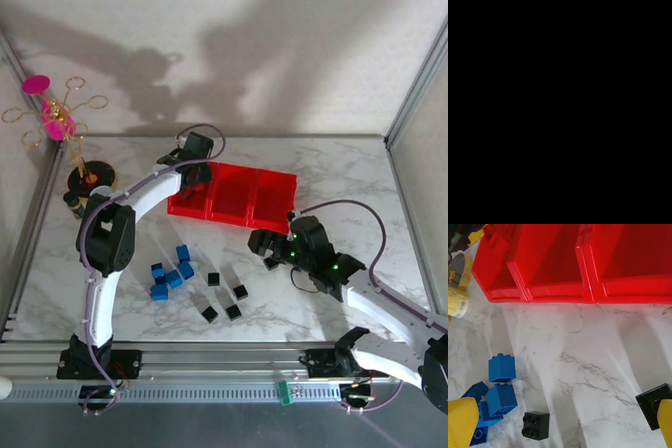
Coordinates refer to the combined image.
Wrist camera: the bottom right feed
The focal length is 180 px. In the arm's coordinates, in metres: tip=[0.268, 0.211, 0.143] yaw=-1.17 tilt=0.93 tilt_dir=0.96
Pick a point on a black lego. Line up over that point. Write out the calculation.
Black lego: at (539, 426)
Going straight down, the gripper lands at: (633, 403)
Error right in the image ≈ -0.124 m
Error up in the image ≈ -0.030 m
Image right, in the arm's axes = (cos(yaw), sin(yaw)) = (cos(-1.17), sin(-1.17)) = (0.390, -0.921)
Image up, in the arm's axes = (-sin(yaw), cos(yaw)) = (0.921, 0.390)
Move = error right × image right + error up × image up = -0.124 × (0.390, -0.921) + (-0.030) × (0.921, 0.390) = (-0.076, 0.103) m
Target = tip + move = (0.268, 0.211) + (-0.076, 0.103) = (0.192, 0.314) m
Length of the move = √((-0.076)² + 0.103²) = 0.128 m
Already lined up (within 0.02 m)? 0.128 ≥ 0.02, so no
